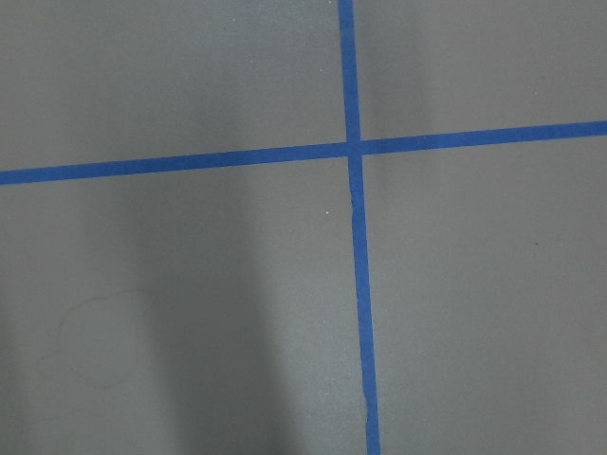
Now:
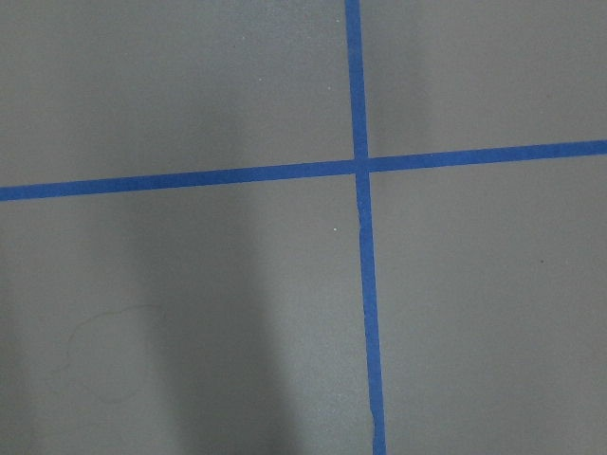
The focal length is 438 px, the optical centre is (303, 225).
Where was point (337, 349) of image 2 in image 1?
[330, 333]
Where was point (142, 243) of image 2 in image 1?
[134, 227]
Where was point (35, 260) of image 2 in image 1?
[27, 244]
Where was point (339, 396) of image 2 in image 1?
[332, 380]
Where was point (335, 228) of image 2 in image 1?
[327, 212]
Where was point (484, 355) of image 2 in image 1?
[477, 339]
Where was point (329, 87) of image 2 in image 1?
[321, 69]
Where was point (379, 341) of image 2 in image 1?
[372, 325]
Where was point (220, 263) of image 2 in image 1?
[212, 246]
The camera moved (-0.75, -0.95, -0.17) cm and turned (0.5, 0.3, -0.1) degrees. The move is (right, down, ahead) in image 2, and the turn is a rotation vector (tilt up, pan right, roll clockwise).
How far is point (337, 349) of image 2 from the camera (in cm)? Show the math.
Match in image 1: (330, 333)
Lens distortion: small
With the camera's turn undone = (330, 333) rotated by (-0.5, -0.3, 0.1) degrees = (328, 337)
Parallax in y = 337 - 349 = -12 px
Pixels from centre = 337 - 225 = 112 px
Depth = (focal length * move down - pixels from centre * move ahead) / parallax = (438 * (-0.95) - 112 * (-0.17)) / (-12) = (-416.1 - (-19.04)) / (-12) = -397.06 / (-12) = 33.1 cm
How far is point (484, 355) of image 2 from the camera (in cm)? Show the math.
Match in image 1: (477, 339)
Lens distortion: small
With the camera's turn undone = (477, 339) rotated by (-0.5, -0.3, 0.1) degrees = (475, 343)
Parallax in y = 343 - 355 = -12 px
Pixels from centre = 343 - 225 = 118 px
Depth = (focal length * move down - pixels from centre * move ahead) / parallax = (438 * (-0.95) - 118 * (-0.17)) / (-12) = (-416.1 - (-20.06)) / (-12) = -396.04 / (-12) = 33.0 cm
